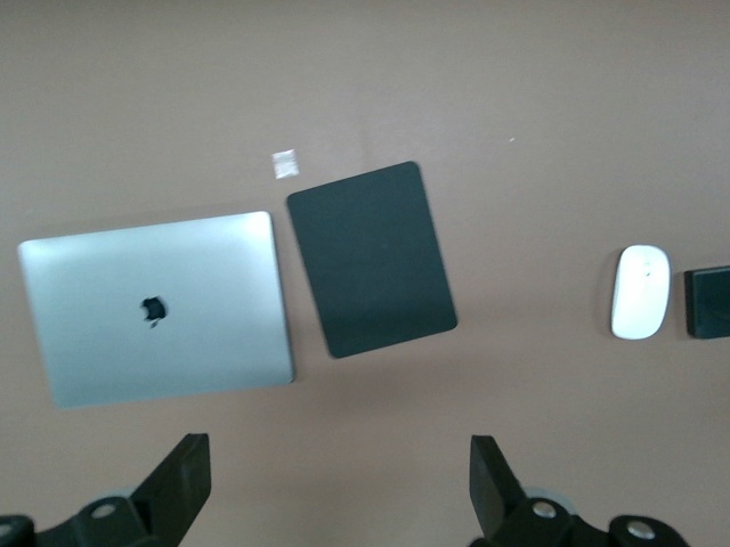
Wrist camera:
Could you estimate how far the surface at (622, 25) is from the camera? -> 49.3 cm.
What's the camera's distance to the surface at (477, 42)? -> 49.7 cm.
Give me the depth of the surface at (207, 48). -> 50.1 cm.
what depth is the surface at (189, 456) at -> 13.5 cm.
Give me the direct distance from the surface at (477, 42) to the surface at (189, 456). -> 51.6 cm.
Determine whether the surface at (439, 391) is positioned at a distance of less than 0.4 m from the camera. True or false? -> False.
